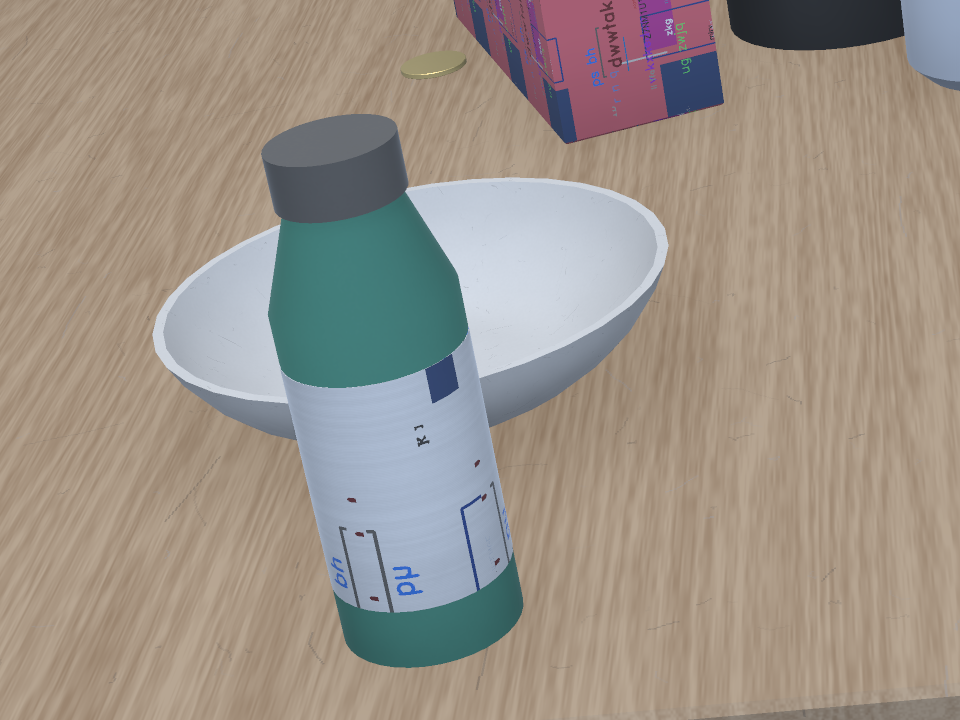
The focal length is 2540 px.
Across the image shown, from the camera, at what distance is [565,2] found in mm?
849

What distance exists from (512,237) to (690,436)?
11.8 centimetres

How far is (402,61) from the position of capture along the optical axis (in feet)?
3.227

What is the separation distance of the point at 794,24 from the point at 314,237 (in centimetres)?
40.4

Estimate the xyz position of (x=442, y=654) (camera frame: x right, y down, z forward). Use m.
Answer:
(-0.009, 0.067, 0.579)

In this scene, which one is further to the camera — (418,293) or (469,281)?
(469,281)

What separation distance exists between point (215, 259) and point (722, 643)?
0.236 metres

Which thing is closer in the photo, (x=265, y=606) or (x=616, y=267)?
(x=265, y=606)

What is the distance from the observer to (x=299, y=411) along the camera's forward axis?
1.847ft

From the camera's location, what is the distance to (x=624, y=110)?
868mm

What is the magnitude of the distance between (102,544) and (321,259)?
0.153m

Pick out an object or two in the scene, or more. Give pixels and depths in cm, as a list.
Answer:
- bottle (386, 401): 55.2 cm

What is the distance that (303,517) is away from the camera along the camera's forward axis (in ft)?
2.156

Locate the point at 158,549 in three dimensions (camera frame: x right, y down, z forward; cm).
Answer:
(-8.3, 4.9, 65.6)

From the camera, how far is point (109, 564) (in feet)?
2.142

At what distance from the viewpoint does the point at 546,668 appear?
1.871 ft

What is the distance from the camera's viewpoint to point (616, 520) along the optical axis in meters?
0.626

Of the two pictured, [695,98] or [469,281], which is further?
[695,98]
